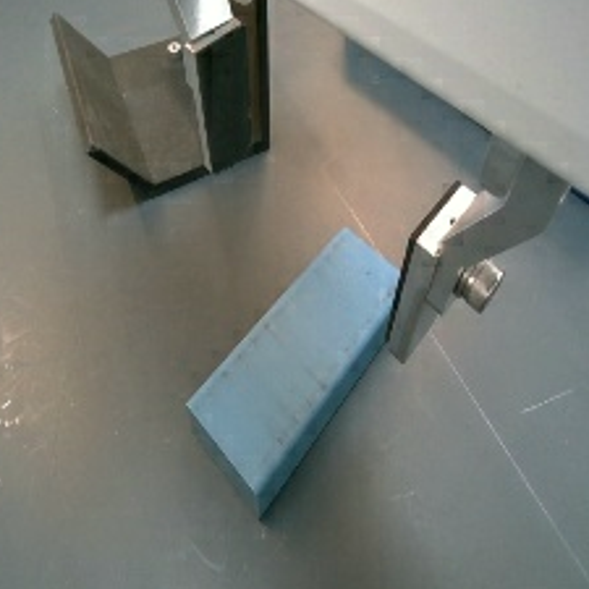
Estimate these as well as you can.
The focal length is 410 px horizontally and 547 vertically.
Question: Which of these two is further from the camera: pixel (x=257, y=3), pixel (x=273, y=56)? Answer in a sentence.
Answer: That would be pixel (x=273, y=56).

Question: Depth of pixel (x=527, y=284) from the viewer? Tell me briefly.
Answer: Roughly 223 mm from the viewpoint.

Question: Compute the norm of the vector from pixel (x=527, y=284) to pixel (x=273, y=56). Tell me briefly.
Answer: About 222 mm, straight-line.

